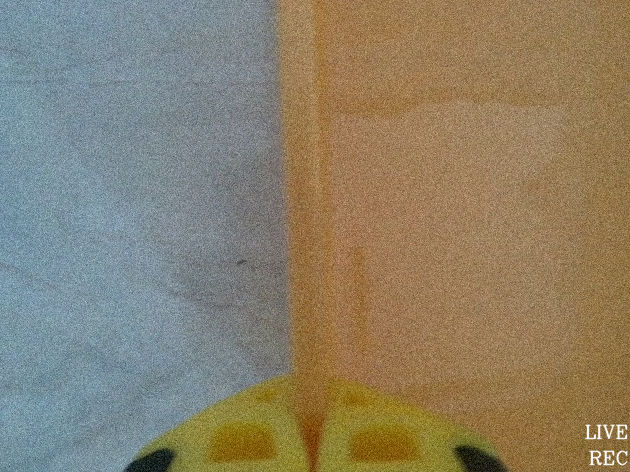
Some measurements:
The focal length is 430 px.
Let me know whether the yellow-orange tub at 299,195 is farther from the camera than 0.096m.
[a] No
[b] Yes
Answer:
a
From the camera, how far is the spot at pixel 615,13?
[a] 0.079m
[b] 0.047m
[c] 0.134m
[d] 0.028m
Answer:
c
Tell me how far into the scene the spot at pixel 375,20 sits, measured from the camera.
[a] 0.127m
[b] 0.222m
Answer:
a
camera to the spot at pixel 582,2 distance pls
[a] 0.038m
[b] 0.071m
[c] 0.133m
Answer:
c
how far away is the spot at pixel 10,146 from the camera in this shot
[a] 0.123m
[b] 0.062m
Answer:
a
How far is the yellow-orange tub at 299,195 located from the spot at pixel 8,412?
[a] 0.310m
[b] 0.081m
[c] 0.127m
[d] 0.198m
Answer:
c
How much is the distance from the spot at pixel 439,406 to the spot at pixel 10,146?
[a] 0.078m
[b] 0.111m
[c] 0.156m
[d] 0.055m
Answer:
c
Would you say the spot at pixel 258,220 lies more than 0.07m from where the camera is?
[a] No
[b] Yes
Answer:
b
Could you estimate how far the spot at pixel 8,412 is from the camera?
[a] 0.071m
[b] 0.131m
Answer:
b
